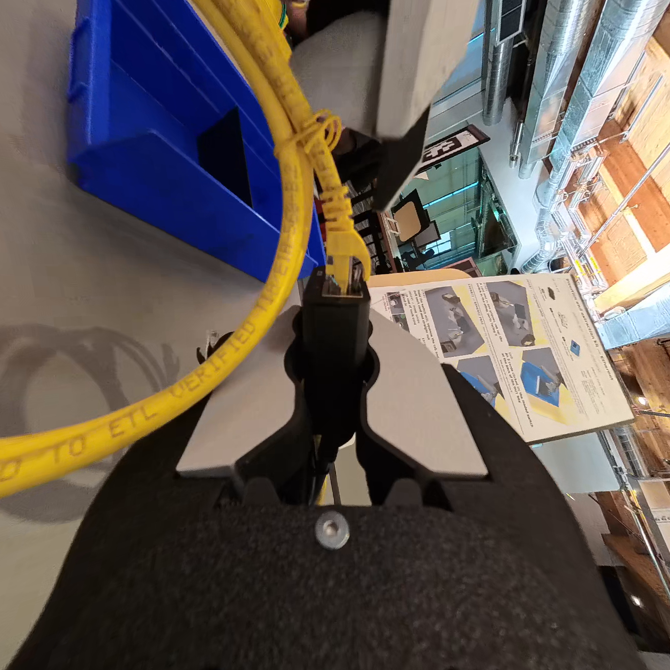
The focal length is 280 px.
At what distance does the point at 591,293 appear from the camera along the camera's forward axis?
13.415 ft

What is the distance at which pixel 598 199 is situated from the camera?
13.470 ft

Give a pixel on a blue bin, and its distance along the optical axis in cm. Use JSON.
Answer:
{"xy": [152, 145], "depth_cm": 20.3}

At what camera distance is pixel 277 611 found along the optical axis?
40mm

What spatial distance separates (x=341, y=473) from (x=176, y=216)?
1.540 feet

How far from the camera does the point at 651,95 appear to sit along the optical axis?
2817 mm

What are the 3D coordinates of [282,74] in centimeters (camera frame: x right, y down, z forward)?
(-1.3, -6.2, 6.7)

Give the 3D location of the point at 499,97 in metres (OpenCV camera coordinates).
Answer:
(2.767, -4.002, 4.738)

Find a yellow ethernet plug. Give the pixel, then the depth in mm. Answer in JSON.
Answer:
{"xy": [342, 250], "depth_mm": 82}

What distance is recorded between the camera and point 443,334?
1.543ft

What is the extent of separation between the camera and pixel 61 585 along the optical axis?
0.046m

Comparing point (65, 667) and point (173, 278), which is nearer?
point (65, 667)

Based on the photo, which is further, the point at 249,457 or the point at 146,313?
the point at 146,313

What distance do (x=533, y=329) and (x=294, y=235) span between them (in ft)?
1.814

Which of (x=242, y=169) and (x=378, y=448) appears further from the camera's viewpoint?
(x=242, y=169)

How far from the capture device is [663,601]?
456.2 cm

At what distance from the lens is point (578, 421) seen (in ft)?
1.470

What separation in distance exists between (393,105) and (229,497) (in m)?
0.090

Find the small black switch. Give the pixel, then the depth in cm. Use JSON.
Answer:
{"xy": [335, 344], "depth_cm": 8.9}

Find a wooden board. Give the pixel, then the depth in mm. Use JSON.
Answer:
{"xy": [507, 348], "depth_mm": 475}

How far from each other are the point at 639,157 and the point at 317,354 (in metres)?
5.187
